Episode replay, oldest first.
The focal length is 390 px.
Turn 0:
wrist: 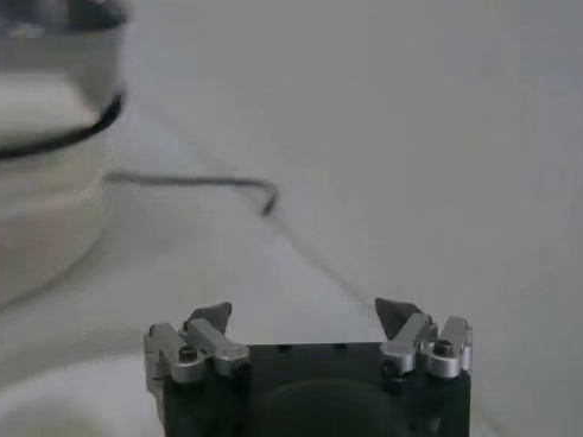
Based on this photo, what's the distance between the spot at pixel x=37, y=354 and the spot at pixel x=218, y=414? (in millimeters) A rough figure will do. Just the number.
244
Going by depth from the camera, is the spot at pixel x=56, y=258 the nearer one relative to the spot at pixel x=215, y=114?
yes
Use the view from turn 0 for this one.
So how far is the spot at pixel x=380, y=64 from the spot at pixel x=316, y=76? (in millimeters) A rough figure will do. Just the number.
83
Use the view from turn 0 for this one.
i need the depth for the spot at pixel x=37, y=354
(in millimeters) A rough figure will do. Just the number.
299
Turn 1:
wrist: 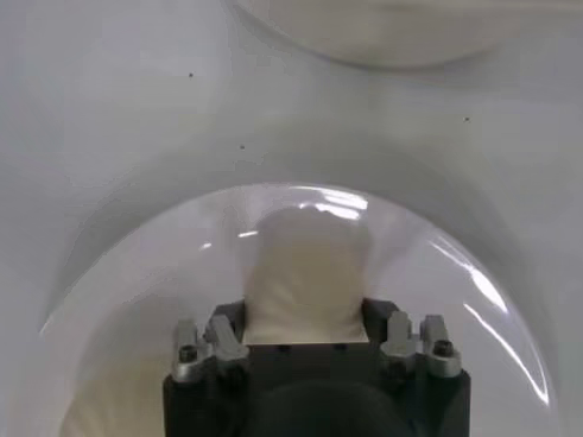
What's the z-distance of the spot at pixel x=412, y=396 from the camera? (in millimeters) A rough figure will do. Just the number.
138
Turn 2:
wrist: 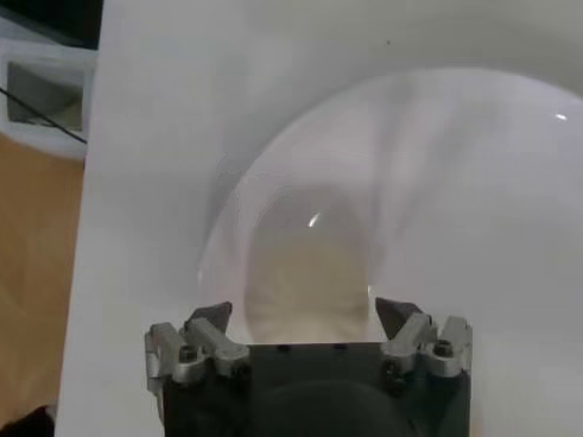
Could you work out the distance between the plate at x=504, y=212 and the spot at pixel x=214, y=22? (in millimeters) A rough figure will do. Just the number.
234
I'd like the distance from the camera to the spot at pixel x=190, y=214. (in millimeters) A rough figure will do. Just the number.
273
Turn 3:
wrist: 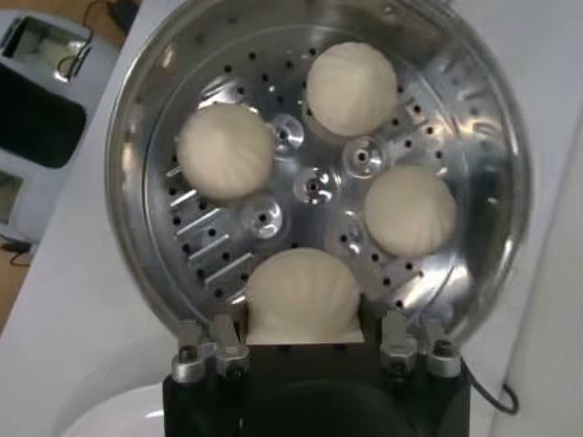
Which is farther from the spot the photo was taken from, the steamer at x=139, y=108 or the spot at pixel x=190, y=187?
spot at pixel x=190, y=187
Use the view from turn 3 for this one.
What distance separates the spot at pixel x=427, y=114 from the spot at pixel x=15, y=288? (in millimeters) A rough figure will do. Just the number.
1279
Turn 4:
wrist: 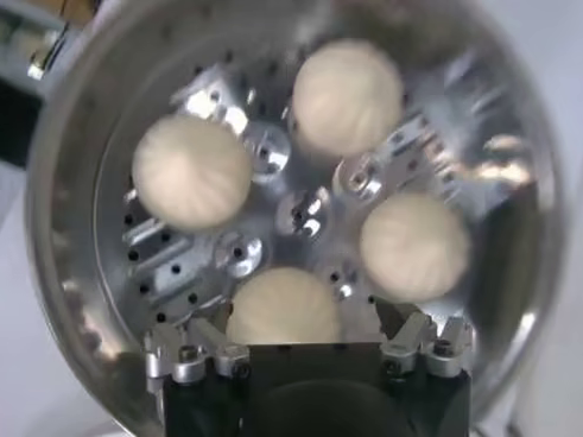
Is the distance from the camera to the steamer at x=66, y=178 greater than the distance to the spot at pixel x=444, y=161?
no
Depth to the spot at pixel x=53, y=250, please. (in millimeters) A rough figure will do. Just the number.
193
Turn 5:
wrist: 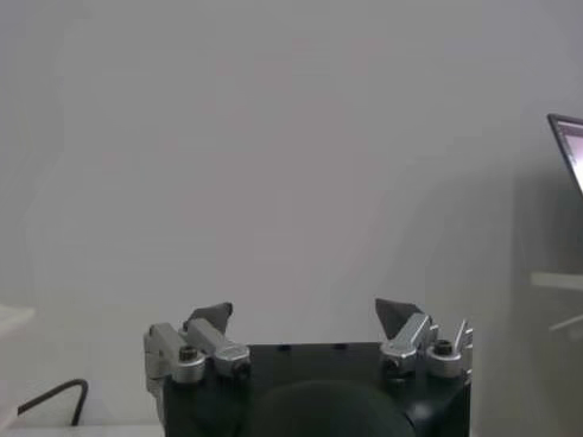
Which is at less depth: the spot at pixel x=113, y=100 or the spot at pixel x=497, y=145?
spot at pixel x=113, y=100
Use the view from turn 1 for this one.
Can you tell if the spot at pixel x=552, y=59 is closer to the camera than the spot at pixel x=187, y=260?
no
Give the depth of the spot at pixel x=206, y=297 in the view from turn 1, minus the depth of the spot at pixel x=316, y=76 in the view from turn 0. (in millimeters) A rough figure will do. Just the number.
-191
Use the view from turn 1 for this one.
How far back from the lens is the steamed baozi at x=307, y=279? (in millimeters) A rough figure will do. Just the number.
233
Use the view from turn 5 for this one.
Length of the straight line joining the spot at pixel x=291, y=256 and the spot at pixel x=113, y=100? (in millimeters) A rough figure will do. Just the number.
297
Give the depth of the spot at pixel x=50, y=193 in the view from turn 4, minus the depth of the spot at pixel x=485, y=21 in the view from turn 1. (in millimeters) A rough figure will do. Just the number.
-74
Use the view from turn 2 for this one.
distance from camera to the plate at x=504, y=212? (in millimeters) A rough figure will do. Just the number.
253
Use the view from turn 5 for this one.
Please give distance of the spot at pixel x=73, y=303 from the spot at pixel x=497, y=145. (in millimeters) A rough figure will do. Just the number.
631
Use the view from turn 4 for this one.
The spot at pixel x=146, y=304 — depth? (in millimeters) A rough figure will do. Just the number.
255
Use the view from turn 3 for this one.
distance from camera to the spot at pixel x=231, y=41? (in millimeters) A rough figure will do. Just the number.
308
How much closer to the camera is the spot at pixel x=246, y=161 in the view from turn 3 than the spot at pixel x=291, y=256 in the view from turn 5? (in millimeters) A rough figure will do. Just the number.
250
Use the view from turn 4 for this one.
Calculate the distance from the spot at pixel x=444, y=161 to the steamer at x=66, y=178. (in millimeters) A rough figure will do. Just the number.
240
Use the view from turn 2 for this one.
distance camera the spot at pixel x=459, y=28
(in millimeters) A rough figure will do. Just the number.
261
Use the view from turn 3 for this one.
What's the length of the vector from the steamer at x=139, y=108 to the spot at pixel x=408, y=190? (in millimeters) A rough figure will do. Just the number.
202
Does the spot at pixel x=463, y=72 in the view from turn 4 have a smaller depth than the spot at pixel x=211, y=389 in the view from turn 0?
no
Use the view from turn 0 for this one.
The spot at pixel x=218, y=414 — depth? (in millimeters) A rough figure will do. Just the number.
128
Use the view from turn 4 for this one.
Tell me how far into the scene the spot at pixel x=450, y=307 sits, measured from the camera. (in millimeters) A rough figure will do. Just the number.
269
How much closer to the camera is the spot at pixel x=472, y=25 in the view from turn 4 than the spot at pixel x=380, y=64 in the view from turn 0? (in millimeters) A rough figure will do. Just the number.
135
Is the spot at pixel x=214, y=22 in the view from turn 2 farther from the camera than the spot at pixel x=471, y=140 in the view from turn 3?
no
